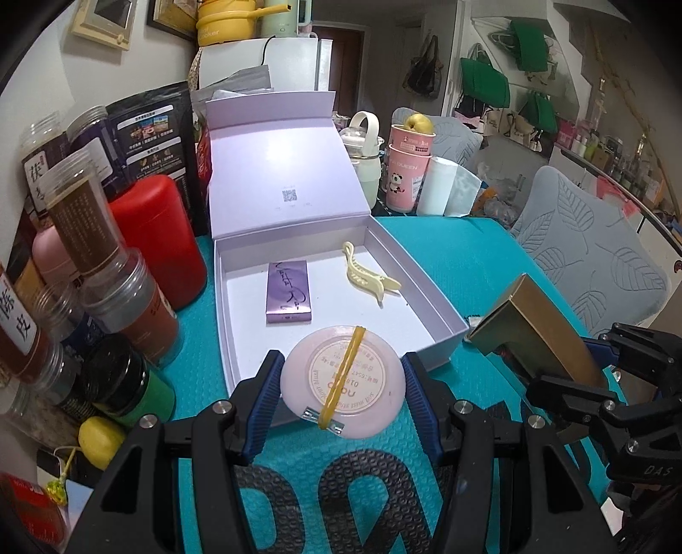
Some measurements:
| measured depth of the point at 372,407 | 10.2 cm |
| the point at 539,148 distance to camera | 167.5 cm |
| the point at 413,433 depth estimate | 20.8 cm |
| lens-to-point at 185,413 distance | 19.9 cm |
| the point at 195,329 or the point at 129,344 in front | The point at 129,344 |
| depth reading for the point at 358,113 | 40.2 cm |
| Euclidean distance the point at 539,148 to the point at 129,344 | 292.3 cm |
